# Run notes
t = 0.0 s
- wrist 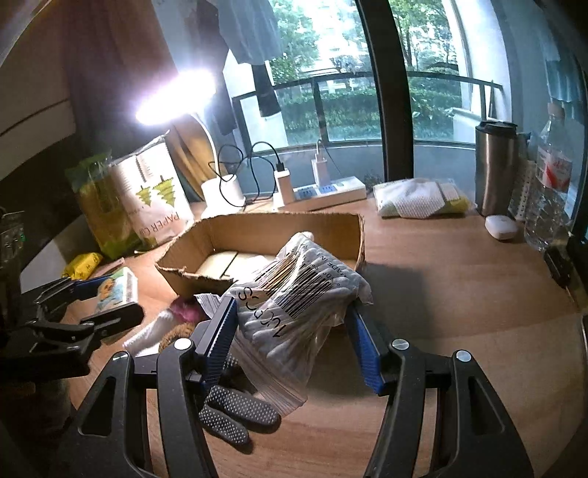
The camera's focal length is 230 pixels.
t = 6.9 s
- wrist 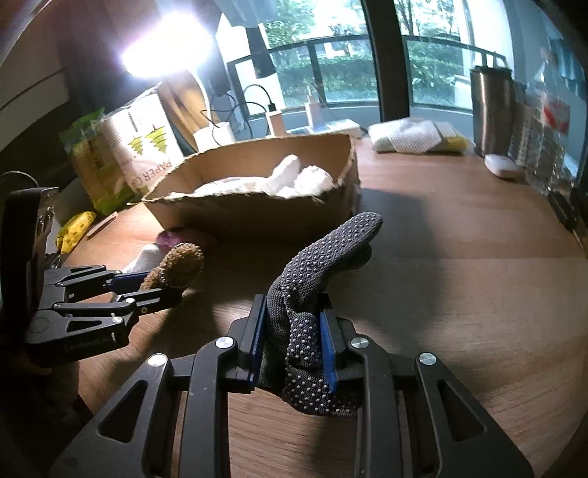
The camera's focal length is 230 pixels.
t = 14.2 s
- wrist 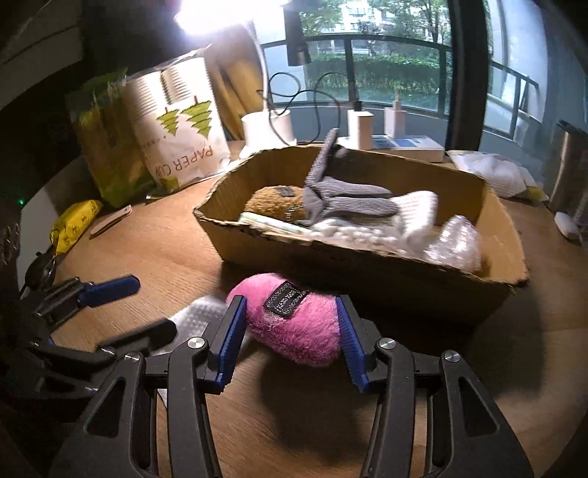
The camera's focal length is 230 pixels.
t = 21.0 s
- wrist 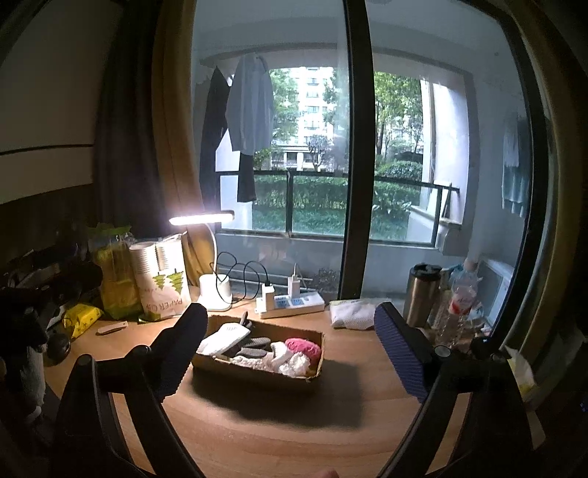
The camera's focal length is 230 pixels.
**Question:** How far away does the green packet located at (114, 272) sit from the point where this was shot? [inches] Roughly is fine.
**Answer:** 18

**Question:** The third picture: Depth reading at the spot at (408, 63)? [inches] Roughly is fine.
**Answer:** 13

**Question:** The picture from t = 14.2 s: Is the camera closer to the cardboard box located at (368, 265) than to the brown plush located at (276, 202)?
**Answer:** yes

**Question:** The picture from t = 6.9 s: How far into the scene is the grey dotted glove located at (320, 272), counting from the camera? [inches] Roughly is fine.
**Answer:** 4

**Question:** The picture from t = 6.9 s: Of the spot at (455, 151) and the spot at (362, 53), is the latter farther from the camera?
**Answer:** yes

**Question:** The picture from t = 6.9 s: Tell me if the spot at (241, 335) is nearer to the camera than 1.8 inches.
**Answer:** no

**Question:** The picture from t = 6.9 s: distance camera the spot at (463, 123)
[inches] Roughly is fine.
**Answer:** 49

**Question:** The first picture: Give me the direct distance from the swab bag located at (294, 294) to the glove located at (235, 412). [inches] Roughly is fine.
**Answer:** 6

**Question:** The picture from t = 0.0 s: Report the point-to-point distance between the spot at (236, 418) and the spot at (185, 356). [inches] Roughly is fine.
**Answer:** 6

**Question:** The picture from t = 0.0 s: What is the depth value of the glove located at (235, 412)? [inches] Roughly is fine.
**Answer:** 6

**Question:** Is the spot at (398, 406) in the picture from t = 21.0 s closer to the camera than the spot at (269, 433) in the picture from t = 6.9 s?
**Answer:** no

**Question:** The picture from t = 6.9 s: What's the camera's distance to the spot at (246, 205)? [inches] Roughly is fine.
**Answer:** 8

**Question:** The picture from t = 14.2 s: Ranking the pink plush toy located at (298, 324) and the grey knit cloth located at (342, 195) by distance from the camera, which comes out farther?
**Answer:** grey knit cloth

